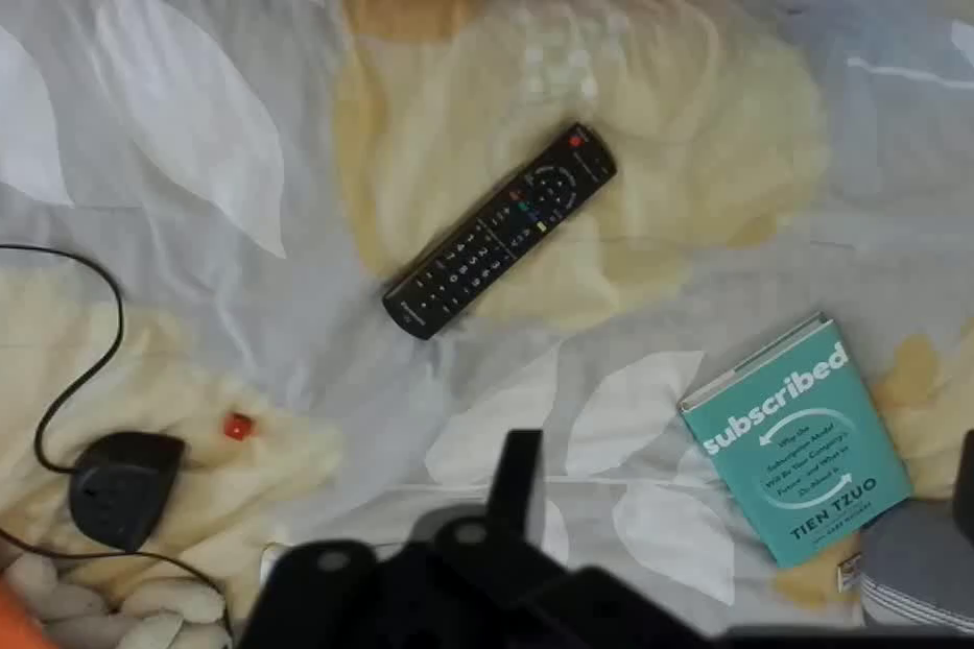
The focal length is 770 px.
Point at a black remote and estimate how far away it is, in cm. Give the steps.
Pixel: (499, 232)
Edge pixels: (395, 321), (603, 140)
Size in pixels = sqrt((603 - 395)**2 + (321 - 140)**2) = 276 px
Real size ~ 21.5 cm
Depth = focal length * real size / size in pixels = 770 * 21.5 / 276 = 60.0 cm
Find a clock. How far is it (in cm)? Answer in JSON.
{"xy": [125, 490], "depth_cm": 59.9}
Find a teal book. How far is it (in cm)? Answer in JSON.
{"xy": [801, 450], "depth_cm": 75.9}
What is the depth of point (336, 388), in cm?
63.3
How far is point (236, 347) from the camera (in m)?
0.601
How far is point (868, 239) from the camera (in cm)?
69.4
